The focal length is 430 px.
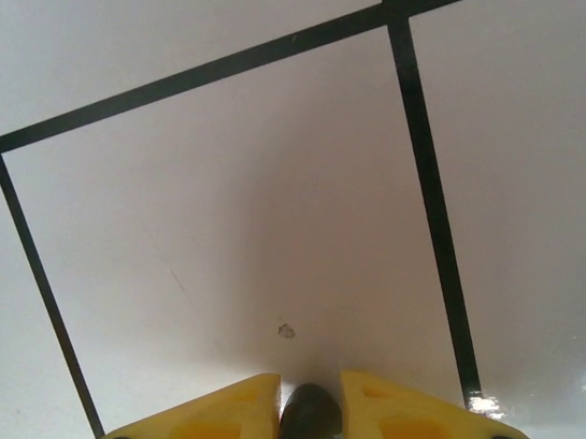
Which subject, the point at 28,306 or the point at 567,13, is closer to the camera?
the point at 567,13

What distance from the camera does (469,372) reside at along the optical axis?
8.7 centimetres

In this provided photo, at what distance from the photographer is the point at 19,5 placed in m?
0.10

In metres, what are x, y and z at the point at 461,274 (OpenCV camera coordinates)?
(0.034, 0.011, 0.084)

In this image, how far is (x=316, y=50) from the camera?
8.3cm

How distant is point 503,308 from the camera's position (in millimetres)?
83

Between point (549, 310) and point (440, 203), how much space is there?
0.03 meters

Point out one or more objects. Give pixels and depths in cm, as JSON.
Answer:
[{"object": "desk", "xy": [226, 244], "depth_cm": 9.6}, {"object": "black earbud", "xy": [308, 421], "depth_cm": 8.5}]

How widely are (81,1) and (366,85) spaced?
0.211ft

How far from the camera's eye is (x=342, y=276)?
9.0cm

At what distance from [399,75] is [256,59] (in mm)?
28

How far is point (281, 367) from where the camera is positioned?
0.10m

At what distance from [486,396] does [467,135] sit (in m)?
0.06

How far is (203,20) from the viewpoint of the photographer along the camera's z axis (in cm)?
8.8

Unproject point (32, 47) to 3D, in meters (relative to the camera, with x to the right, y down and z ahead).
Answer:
(-0.059, -0.039, 0.099)

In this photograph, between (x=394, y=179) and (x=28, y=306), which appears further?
(x=28, y=306)

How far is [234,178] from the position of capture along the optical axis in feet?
0.30
